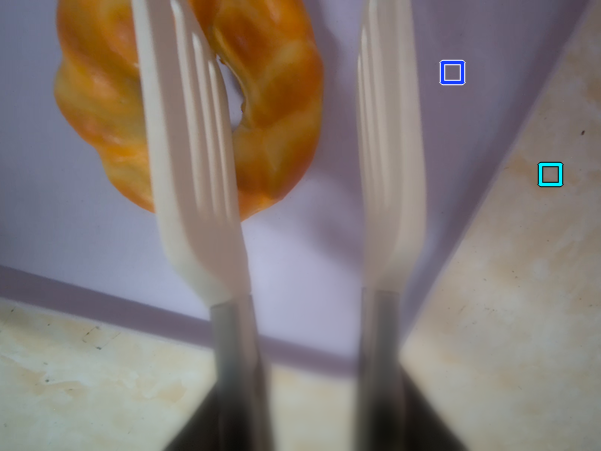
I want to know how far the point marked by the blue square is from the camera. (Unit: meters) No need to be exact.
0.12
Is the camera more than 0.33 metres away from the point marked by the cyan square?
No.
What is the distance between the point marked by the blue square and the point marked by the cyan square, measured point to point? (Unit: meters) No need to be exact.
0.09
